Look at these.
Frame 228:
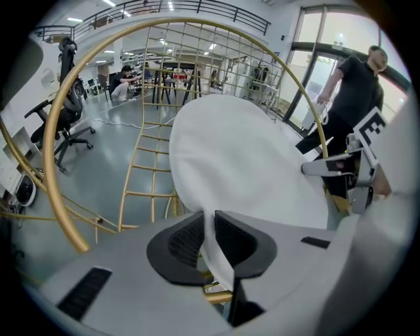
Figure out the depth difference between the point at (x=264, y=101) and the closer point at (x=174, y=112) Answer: 120 cm.
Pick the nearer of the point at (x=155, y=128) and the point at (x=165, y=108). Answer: The point at (x=155, y=128).
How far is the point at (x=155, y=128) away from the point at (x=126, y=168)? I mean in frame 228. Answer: 59 cm.
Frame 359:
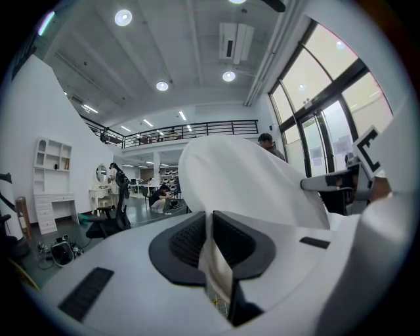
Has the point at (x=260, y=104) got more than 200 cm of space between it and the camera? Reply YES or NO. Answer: YES.
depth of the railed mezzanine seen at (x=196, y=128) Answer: 459 cm.
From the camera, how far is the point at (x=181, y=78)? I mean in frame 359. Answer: 361 cm.
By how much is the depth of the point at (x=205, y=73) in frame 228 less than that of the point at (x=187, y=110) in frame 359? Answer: 431 cm.
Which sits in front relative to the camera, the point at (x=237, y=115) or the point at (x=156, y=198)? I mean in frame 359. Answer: The point at (x=156, y=198).
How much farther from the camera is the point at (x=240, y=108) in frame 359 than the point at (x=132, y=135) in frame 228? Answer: 376 cm.
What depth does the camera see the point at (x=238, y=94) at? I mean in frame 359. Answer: 429 cm.
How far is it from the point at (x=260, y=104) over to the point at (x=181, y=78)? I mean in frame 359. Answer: 386 cm.
